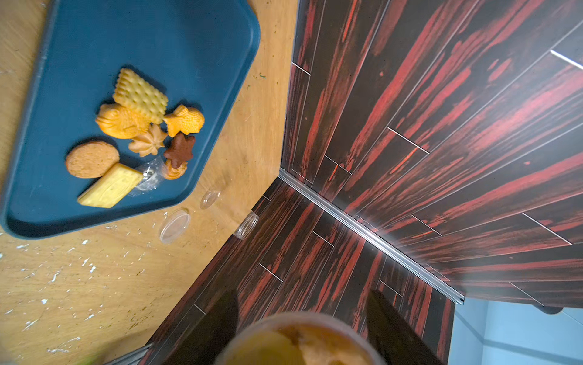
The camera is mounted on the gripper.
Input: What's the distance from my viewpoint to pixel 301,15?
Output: It's roughly 41.6 centimeters from the lens.
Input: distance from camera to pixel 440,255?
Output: Pixel 440,255 sits about 72.3 centimeters away.
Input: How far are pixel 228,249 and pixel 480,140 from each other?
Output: ~81.7 centimeters
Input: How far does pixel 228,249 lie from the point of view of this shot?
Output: Roughly 80.9 centimeters.
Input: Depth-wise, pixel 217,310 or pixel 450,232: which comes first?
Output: Pretty sure it's pixel 217,310.
